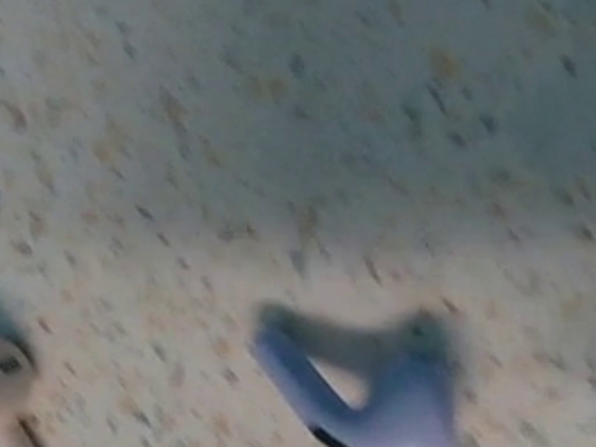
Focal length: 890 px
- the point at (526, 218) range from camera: 116 millimeters
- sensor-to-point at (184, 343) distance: 140 millimeters
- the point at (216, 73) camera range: 130 millimeters
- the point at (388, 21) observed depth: 119 millimeters
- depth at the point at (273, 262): 132 millimeters
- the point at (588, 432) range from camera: 118 millimeters
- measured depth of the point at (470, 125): 117 millimeters
